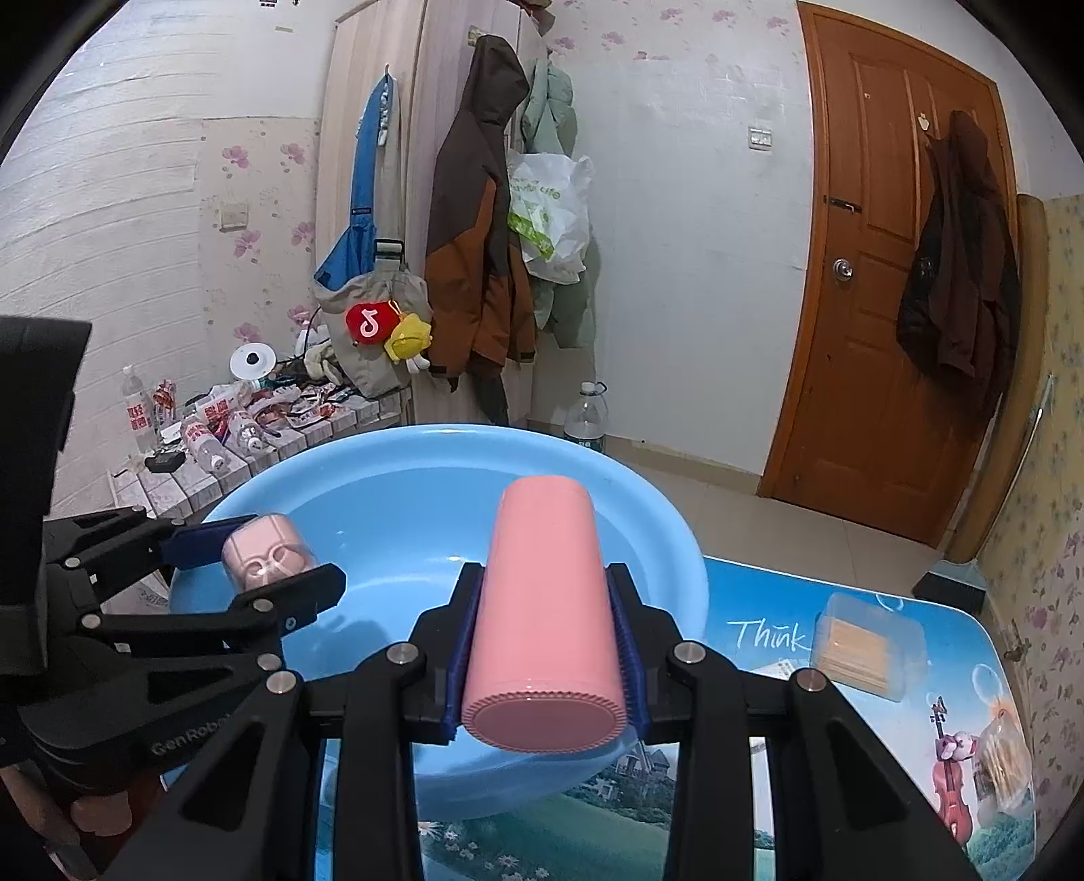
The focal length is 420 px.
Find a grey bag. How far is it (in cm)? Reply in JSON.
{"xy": [366, 365], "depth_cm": 89.9}
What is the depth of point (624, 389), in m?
1.543
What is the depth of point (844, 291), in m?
1.008
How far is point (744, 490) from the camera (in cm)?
146.5
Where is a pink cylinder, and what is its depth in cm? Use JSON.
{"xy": [543, 674], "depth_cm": 7.1}
